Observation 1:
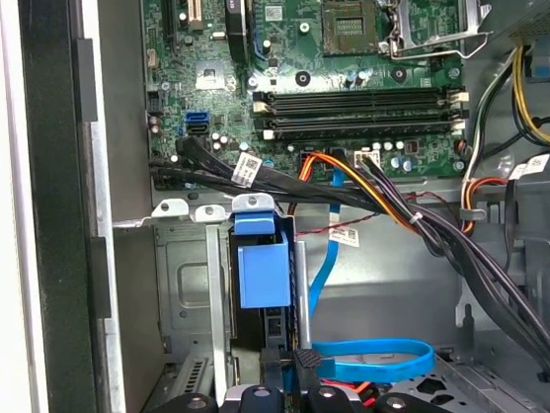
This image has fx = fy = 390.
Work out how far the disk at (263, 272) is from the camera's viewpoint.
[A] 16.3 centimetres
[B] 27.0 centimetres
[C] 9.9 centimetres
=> A
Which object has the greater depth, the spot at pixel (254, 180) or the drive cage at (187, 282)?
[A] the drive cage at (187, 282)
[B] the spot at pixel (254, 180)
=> A
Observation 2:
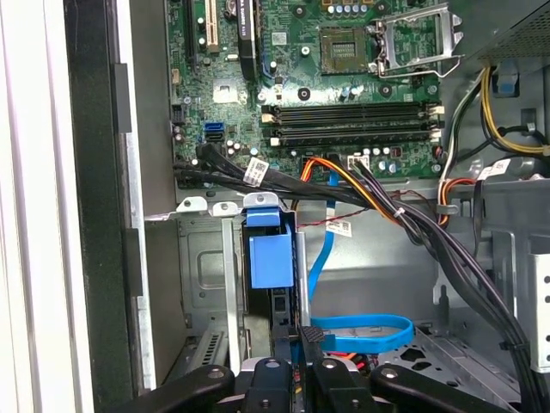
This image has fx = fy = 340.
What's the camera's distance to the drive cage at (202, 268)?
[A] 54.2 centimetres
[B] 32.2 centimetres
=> B
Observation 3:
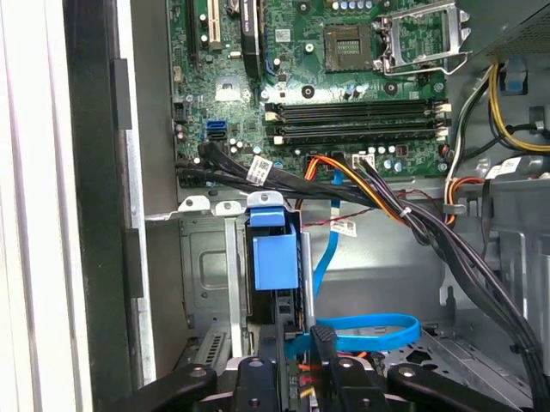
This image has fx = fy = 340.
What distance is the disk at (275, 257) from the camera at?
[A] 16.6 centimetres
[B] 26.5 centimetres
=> A
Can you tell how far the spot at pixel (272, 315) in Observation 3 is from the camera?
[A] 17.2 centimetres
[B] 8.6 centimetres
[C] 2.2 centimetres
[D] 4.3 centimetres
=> A
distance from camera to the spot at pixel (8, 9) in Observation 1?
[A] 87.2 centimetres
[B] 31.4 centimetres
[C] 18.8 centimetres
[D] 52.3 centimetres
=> B
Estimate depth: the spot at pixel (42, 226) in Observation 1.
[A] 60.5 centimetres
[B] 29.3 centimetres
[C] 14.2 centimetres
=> C
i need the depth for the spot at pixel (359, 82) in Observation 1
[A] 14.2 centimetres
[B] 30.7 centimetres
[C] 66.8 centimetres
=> B
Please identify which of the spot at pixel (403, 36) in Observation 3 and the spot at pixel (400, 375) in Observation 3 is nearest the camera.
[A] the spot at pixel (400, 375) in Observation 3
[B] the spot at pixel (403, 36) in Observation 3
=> A
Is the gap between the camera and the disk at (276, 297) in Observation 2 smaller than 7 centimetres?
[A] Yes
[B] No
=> B
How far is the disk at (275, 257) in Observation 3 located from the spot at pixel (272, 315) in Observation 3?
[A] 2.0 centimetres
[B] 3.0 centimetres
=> B
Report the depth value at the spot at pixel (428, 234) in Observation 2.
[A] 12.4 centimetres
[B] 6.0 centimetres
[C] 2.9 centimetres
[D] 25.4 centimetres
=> D
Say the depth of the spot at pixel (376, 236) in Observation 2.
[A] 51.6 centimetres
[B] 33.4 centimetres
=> B
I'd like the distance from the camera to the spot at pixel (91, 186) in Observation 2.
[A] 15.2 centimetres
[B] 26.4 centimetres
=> A
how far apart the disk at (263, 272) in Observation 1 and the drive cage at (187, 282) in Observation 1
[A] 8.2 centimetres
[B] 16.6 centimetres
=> B
